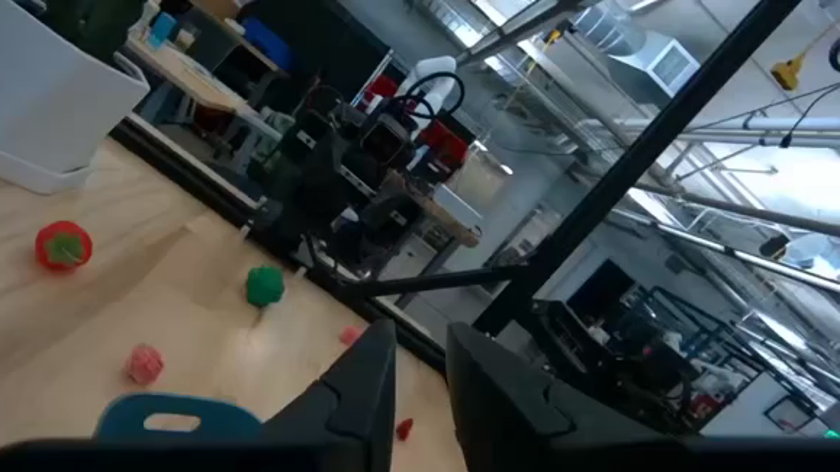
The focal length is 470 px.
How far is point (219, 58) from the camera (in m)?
3.020
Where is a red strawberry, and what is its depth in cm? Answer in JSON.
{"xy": [61, 241], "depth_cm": 37.1}
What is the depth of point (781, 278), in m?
4.276
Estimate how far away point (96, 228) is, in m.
0.469
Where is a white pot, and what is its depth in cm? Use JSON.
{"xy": [29, 109], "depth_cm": 40.4}
